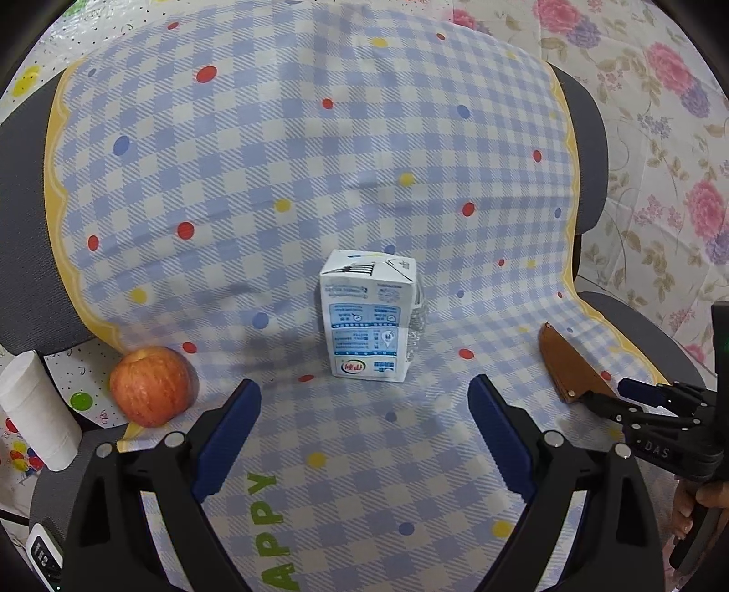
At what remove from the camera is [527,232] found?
0.29 metres

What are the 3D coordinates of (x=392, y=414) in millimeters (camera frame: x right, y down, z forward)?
(23, 84, 208)

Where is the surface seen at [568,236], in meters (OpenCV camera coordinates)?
(0.295, -0.101, 0.316)

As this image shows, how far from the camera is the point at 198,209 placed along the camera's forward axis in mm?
158

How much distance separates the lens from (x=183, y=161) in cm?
14.0

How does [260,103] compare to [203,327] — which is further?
[203,327]

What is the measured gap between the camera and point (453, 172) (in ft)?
0.75

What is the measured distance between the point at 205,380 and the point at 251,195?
0.19 m

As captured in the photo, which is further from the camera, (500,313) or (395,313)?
(500,313)

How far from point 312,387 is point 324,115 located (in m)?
0.22

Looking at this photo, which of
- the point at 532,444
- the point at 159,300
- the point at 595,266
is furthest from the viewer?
the point at 595,266

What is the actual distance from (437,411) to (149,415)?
239mm

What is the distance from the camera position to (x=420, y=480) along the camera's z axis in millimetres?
157

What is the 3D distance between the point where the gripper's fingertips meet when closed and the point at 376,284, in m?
0.08

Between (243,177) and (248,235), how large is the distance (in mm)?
41

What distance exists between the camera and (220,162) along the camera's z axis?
0.495 ft

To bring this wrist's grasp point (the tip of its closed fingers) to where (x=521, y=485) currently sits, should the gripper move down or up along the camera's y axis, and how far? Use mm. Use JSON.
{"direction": "down", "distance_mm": 18}

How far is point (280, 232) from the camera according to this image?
19.2 centimetres

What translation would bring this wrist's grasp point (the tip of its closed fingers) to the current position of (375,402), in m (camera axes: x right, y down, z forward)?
(0.010, 0.043, 0.088)

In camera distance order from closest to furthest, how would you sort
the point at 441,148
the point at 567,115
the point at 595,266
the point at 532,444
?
the point at 532,444 < the point at 441,148 < the point at 567,115 < the point at 595,266

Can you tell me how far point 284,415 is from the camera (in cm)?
20.0

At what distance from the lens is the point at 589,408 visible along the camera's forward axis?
0.18 m

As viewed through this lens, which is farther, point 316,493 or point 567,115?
point 567,115

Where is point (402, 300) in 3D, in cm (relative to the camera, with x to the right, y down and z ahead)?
(2.7, -0.4, 19.6)

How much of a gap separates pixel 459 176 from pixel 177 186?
23.5 cm

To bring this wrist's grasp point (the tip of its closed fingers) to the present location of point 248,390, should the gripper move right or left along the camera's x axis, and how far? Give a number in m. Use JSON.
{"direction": "left", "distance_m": 0.045}

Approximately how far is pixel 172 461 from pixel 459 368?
0.23 meters
